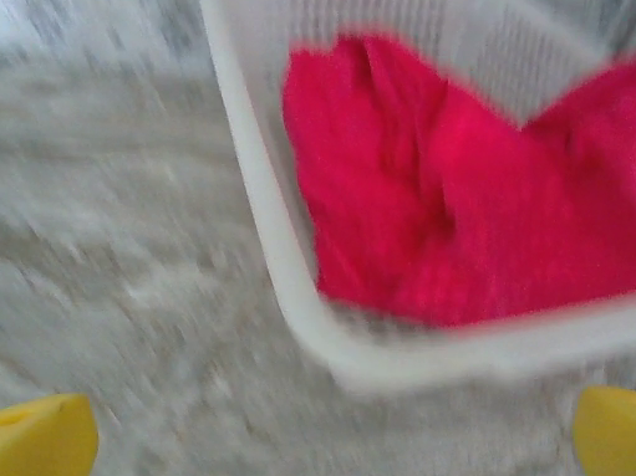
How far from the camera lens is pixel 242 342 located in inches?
10.52

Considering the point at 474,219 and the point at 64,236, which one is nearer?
the point at 474,219

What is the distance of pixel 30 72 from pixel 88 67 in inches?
1.87

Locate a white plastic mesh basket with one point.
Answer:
(252,199)

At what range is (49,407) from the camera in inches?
3.36

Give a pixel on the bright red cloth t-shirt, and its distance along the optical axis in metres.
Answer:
[466, 224], 0.237 metres

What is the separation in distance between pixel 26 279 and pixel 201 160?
144 millimetres

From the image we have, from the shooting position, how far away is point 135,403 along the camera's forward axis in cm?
23.8

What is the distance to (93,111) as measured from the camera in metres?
0.40

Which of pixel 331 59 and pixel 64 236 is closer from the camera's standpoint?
pixel 64 236

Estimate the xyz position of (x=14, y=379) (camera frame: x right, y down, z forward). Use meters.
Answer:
(-0.148, 0.069, 0.240)

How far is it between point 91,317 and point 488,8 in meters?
0.37

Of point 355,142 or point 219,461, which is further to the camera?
point 355,142

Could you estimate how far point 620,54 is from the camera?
0.45m

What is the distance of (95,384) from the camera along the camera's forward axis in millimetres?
243

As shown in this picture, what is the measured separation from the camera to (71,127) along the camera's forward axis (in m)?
0.38

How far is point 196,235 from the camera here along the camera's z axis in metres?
0.32

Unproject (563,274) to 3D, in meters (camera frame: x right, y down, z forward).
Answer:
(0.141, 0.021, 0.274)

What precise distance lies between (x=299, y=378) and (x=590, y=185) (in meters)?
0.20
